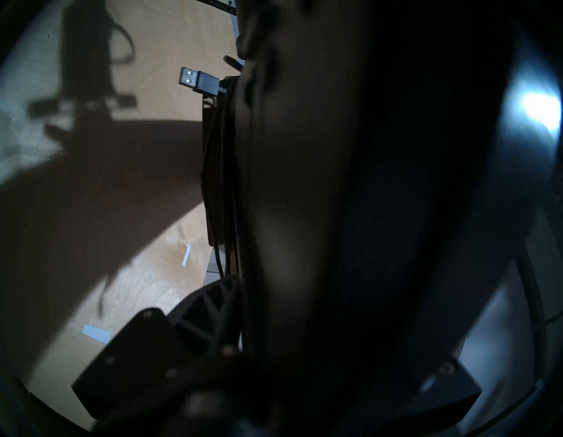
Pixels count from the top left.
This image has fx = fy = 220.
Give me the range from the camera to point (66, 199).
(A) 4.9 cm
(B) 17.1 cm
(C) 9.2 cm
(D) 31.8 cm
(B)
Estimate the true distance between point (106, 48) and point (85, 298).
(A) 19.6 cm
(B) 28.1 cm
(B)
I'd like the distance from the camera to point (123, 214).
(A) 17.2 cm
(B) 25.0 cm
(B)
I'd like the distance from the camera to point (85, 263).
(A) 32.3 cm
(B) 19.2 cm
(B)
how much further is point (121, 93) than point (106, 48) from the cam
(A) 4.1 cm
(B) 8.3 cm
(A)
Estimate the camera's range to point (121, 184).
(A) 24.5 cm
(B) 15.2 cm
(C) 9.4 cm
(D) 39.6 cm
(A)
please estimate depth for point (85, 298)
(A) 9.0 cm
(B) 18.8 cm
(C) 2.0 cm
(D) 4.3 cm
(B)
